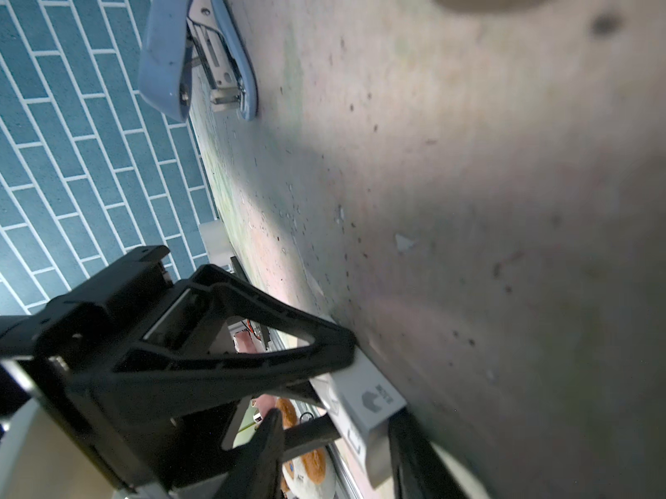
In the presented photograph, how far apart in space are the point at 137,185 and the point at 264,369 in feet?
2.20

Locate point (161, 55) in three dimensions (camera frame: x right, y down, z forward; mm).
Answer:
(-72, -76, 121)

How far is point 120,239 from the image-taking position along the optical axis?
2.051 ft

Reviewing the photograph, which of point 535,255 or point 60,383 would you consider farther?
point 60,383

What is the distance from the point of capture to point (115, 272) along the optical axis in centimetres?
10.8

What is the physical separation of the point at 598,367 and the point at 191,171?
0.73 m

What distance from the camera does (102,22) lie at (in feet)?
1.68

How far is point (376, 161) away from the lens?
0.07 metres

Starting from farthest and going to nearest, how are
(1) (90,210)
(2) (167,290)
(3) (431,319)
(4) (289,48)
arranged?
(1) (90,210), (2) (167,290), (4) (289,48), (3) (431,319)

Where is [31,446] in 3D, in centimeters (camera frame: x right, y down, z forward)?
(-8.2, 5.0, 7.4)

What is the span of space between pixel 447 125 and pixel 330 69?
0.04m

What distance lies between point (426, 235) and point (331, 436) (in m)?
0.09

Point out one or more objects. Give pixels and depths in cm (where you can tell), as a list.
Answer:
- blue stapler (195, 60)
- small white staple box (371, 401): 9.0 cm

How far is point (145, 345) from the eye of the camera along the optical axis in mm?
89

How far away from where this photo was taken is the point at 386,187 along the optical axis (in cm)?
6.7

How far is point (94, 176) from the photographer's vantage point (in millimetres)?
569

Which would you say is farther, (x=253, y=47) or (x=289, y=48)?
(x=253, y=47)

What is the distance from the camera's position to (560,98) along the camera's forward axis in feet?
0.11
